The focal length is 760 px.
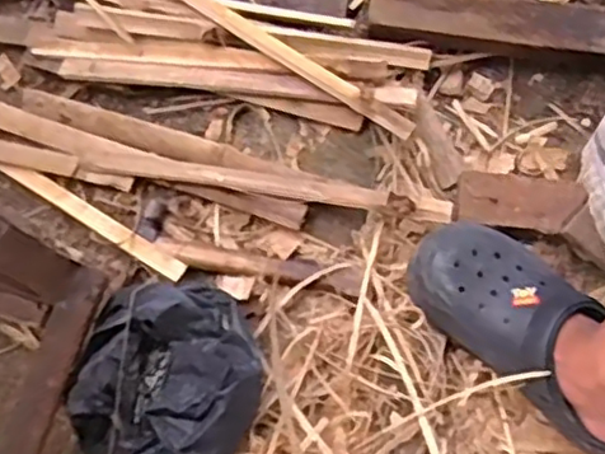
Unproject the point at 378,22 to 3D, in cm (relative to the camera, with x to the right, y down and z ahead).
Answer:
(8.5, -22.8, 82.3)

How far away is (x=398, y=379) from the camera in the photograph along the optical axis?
28.89 inches

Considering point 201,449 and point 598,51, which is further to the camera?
point 598,51

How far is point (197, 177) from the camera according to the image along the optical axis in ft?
2.62

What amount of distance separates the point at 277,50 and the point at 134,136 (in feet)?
0.60

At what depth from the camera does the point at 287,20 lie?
0.82 m

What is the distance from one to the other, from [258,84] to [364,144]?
5.19 inches

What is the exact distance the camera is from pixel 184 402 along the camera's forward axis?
711 millimetres

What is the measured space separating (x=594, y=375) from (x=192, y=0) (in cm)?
55.7

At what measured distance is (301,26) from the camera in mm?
824

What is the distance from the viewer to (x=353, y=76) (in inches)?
31.70

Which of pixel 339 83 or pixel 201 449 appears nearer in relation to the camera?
pixel 201 449

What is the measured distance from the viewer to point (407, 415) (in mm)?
722

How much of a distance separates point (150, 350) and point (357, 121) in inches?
12.24

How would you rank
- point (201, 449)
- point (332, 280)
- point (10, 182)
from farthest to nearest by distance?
point (10, 182) → point (332, 280) → point (201, 449)

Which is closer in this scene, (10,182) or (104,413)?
(104,413)

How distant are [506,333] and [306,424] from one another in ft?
0.66

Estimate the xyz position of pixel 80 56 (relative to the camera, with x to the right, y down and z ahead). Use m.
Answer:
(-0.238, -0.188, 0.846)

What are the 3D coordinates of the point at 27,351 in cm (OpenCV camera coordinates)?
(-26.8, 12.0, 81.0)

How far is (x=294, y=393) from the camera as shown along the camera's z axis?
0.74m

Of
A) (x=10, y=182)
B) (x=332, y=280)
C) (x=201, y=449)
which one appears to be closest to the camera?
(x=201, y=449)

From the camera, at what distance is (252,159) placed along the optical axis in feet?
2.67

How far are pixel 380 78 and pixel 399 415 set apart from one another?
0.35 metres
